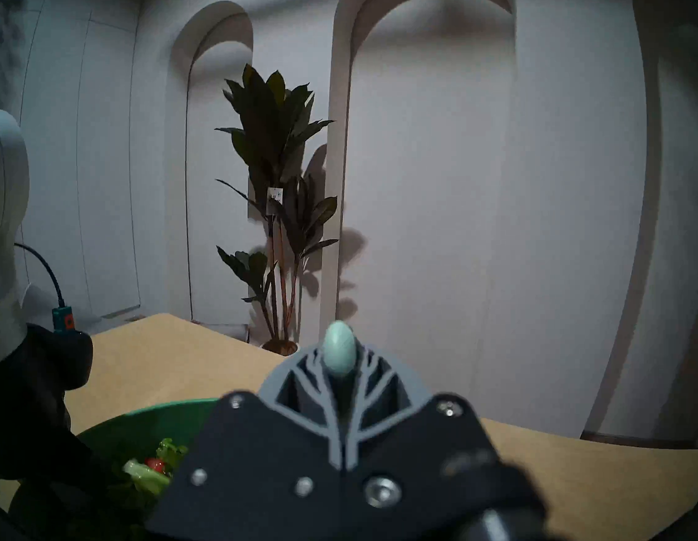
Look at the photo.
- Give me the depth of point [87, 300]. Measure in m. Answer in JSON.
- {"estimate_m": 1.95}
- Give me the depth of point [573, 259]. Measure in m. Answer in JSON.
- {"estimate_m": 1.05}
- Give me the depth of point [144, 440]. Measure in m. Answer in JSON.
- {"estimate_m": 0.23}
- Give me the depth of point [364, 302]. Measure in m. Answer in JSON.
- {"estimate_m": 1.67}
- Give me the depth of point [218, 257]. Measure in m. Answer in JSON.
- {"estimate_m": 2.08}
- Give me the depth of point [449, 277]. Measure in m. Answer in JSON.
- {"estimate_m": 1.45}
